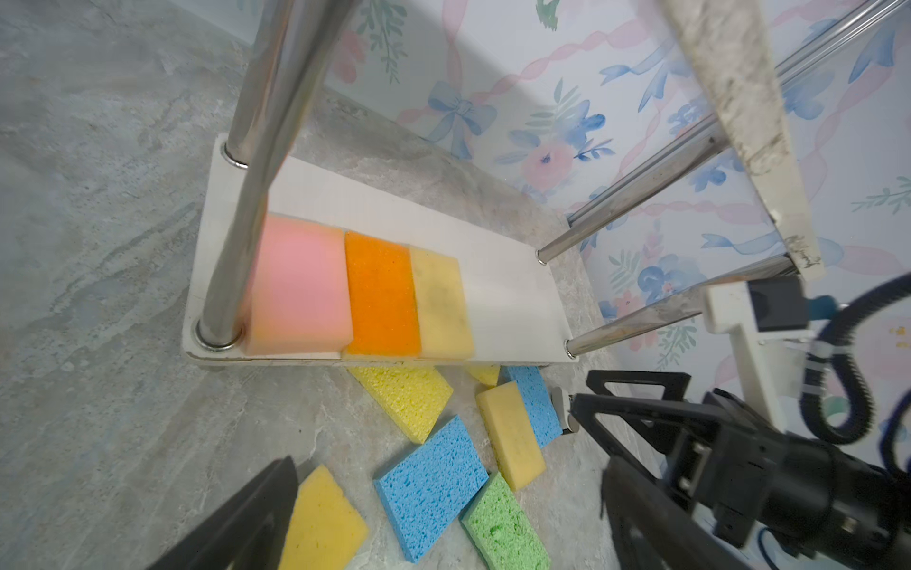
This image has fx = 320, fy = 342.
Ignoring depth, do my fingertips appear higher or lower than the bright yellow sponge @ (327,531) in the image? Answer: The fingertips are higher in the image.
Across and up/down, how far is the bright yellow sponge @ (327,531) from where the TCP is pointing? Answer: Just 3.8 inches to the left and 7.3 inches down.
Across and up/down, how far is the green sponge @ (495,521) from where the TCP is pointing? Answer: Just 2.0 inches to the right and 11.2 inches down.
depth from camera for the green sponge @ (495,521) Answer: Depth: 13.9 inches.
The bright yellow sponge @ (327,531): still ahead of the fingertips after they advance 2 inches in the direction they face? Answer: Yep
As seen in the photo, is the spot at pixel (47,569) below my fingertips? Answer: Yep.
